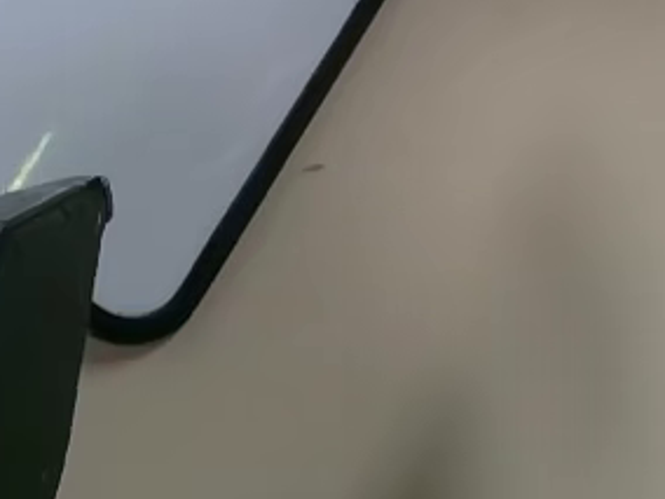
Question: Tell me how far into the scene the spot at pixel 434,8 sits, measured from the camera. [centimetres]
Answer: Close to 17.3cm.

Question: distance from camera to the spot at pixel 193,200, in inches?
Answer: Its depth is about 5.9in.

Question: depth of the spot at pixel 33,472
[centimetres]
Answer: Looks like 8.1cm.

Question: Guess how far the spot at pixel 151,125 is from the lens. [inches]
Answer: 5.8in from the camera.

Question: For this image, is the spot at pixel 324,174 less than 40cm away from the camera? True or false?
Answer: true

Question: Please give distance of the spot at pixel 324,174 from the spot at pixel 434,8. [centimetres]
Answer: 4.0cm

